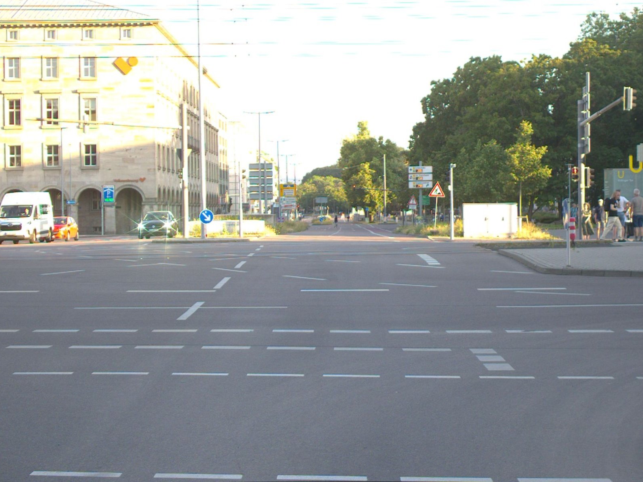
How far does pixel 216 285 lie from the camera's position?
80.0ft

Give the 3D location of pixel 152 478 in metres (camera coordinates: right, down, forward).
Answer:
(-0.98, 1.36, 7.97)

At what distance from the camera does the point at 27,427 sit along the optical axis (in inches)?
380

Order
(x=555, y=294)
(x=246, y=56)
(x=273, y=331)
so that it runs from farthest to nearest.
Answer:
(x=246, y=56) → (x=555, y=294) → (x=273, y=331)

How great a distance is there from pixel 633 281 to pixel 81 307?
978 cm

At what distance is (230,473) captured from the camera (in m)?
8.07

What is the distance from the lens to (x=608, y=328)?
16663 mm

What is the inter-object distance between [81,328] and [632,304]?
317 inches

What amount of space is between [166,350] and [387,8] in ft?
75.1

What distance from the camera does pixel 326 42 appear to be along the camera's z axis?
3596 centimetres

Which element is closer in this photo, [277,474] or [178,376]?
[277,474]

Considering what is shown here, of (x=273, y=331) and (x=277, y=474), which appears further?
(x=273, y=331)

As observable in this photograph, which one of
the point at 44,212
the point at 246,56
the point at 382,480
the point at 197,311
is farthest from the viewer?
the point at 44,212

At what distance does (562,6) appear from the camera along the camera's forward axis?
36355 millimetres

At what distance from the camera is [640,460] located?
8.63 meters

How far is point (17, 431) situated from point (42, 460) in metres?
1.10

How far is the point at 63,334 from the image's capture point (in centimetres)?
1613

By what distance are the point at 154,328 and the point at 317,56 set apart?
23.0 metres

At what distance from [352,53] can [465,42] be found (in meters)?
4.06

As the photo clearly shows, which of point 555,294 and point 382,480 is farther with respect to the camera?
point 555,294

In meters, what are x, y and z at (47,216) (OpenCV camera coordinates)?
(-14.10, -1.27, 71.09)

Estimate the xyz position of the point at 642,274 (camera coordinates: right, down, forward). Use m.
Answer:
(5.84, 0.60, 24.98)

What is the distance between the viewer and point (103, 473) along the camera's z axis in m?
7.97
